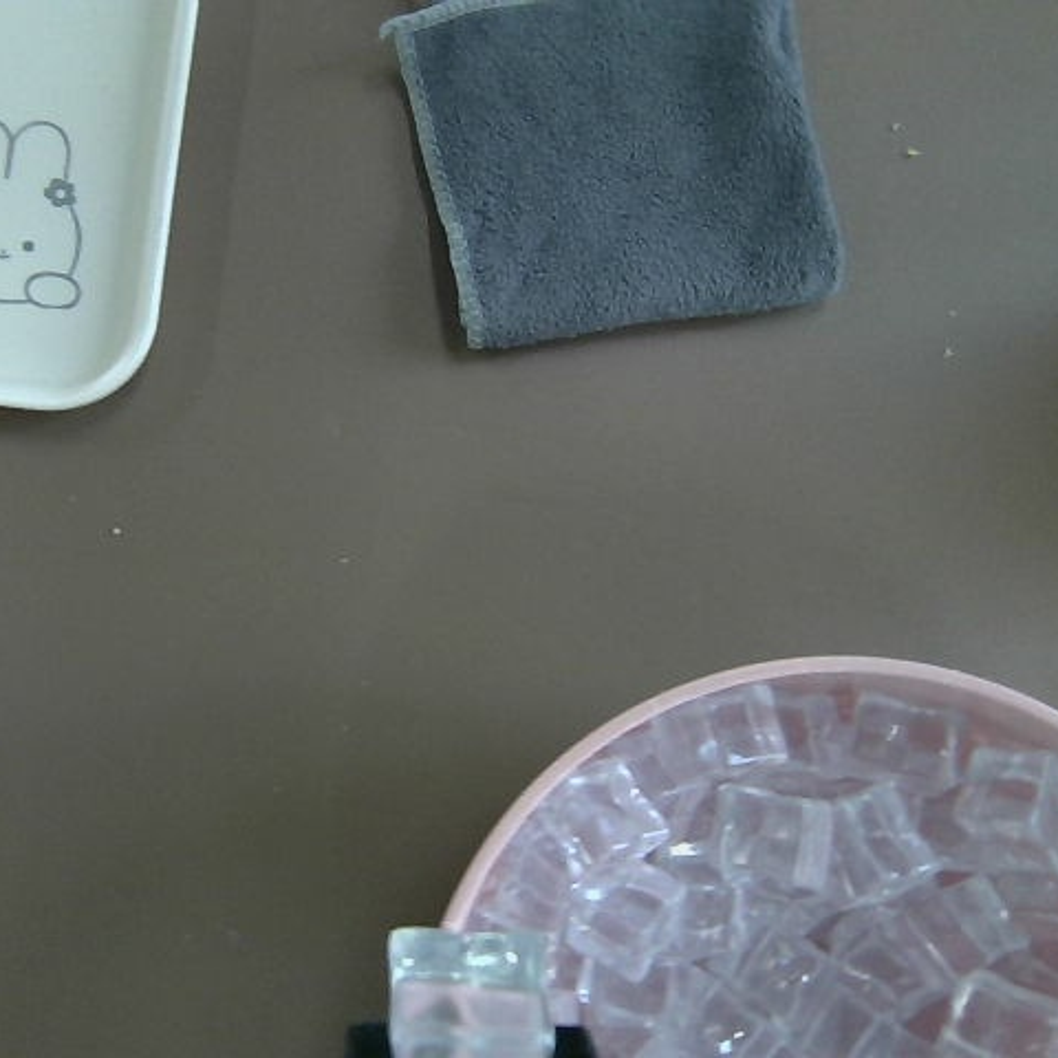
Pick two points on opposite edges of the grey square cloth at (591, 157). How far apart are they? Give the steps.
Real size ≈ 12.3 cm
Opposite edges: (427, 181), (811, 127)
Size in the image = sqrt((811 - 427)^2 + (181 - 127)^2) = 388 px
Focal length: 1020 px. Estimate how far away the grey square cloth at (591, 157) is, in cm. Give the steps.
Depth = focal length * real size / size in the image = 1020 * 12.3 / 388 = 32.3 cm
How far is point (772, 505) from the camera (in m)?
0.33
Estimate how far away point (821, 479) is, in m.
0.33
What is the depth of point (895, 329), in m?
0.33
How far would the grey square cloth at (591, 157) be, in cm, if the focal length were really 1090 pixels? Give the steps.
Depth = focal length * real size / size in the image = 1090 * 12.3 / 388 = 34.6 cm
